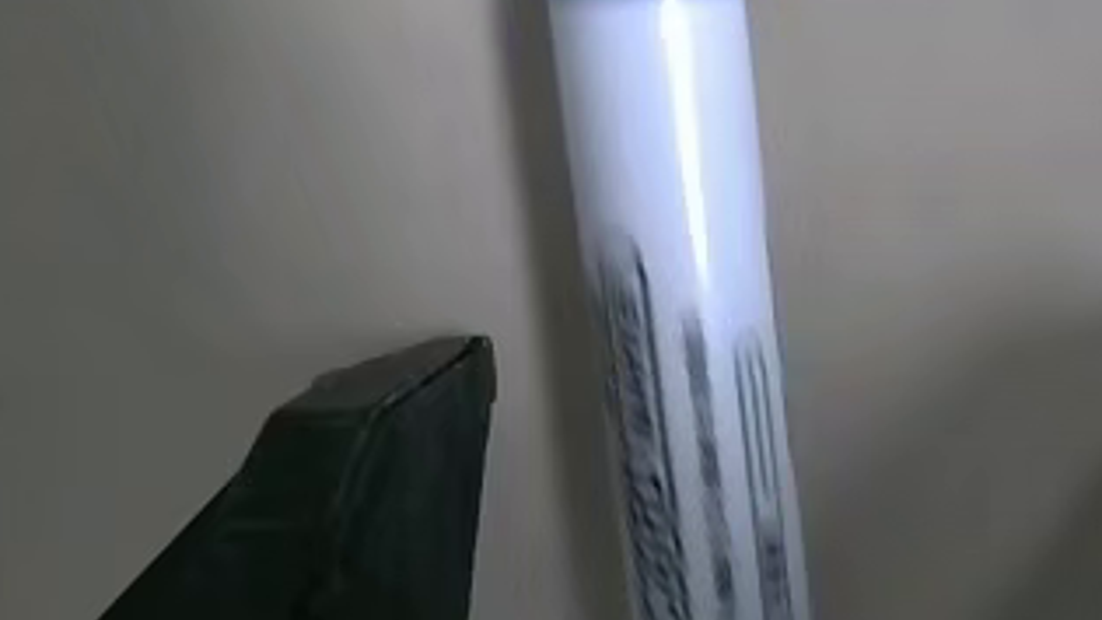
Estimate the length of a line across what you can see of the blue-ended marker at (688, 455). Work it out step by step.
Actual size ≈ 1.4 cm
Opposite edges: (607, 465), (788, 443)
Apparent size = sqrt((788 - 607)^2 + (465 - 443)^2) = 182 px
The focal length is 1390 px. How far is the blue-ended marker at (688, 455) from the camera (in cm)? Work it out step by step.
Distance = focal length * actual size / apparent size = 1390 * 1.4 / 182 = 10.7 cm
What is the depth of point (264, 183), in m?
0.11
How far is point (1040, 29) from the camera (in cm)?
10.5
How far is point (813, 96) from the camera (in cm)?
10.6
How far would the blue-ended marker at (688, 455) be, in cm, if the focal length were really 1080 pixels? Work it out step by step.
Distance = focal length * actual size / apparent size = 1080 * 1.4 / 182 = 8.3 cm
